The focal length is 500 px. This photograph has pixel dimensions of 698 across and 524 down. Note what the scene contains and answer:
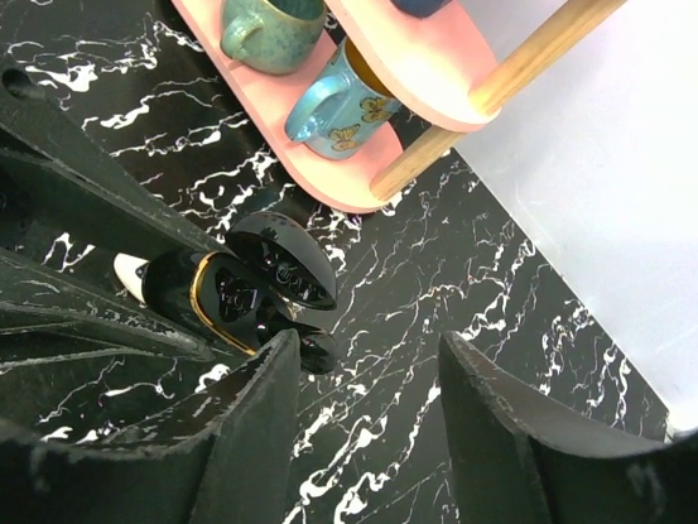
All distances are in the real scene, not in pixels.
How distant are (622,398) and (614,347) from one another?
0.083m

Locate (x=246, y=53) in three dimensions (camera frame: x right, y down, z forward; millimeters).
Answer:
(-106, -217, 527)

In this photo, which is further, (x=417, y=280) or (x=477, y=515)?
(x=417, y=280)

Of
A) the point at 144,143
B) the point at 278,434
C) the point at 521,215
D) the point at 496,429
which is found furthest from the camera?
the point at 521,215

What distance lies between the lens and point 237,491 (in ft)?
0.271

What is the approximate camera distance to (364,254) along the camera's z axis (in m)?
0.580

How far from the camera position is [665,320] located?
71.8 cm

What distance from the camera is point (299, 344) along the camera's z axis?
153 mm

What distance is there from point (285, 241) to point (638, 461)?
0.118 meters

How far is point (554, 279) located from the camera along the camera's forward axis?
2.507ft

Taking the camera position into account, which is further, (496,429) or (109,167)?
(109,167)

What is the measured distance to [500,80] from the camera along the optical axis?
1.422 feet

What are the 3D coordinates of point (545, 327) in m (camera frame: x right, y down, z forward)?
(0.287, 0.096, 0.705)

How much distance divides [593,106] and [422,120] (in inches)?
9.35

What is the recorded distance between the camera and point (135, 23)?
0.541 meters

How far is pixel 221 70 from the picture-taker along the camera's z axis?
1.812 feet

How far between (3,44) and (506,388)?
1.776 ft

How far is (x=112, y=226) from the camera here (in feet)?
0.513

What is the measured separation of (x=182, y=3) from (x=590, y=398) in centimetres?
73.2

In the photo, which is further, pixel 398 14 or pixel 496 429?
pixel 398 14

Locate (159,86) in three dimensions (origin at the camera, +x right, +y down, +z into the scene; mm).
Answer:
(-196, -182, 525)

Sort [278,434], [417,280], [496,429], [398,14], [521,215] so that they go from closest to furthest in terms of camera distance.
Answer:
[496,429] < [278,434] < [398,14] < [417,280] < [521,215]

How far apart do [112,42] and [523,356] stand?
23.91 inches
